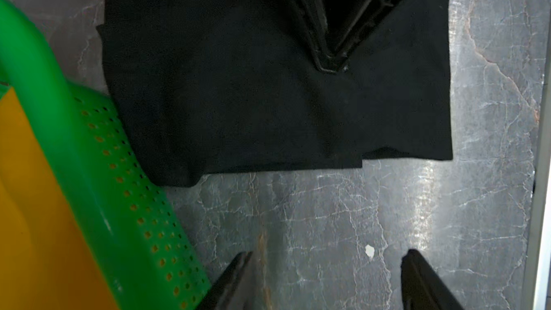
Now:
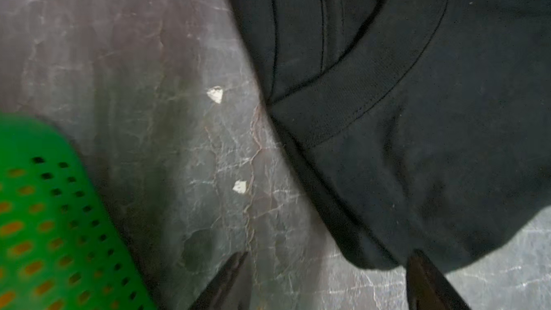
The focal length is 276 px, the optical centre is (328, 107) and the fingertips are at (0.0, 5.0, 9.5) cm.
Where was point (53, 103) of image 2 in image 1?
[101, 82]
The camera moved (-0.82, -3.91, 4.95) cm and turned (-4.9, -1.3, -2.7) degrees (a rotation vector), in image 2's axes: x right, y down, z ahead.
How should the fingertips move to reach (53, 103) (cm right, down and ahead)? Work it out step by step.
Match in image 1: (101, 82)
Lens distortion: small
Without the rotation = (101, 82) rotated by (4.9, 1.3, 2.7) degrees = (110, 48)
Shift in x = 110 − 53 = 57 px
Pixels from centre = 110 − 328 = -218 px
Depth = (focal length × move right − pixels from centre × move ahead) ÷ shift = (276 × (-0.82) − (-218) × 4.95) ÷ 57 = (-226.32 − (-1079.1)) ÷ 57 = 852.78 ÷ 57 = 15.0 cm
Right of the camera = (x − centre x) × depth ÷ focal length = (53 − 328) × 15.0 ÷ 276 = -14.9 cm
Down from the camera = (y − centre y) × depth ÷ focal length = (103 − 107) × 15.0 ÷ 276 = -0.2 cm
Offset = (right, down, depth) − fingertips = (-14.9, -0.2, 15.0) − (0.0, 5.0, 9.5) = (-14.9, -5.2, 5.5) cm
Between the fingers? no
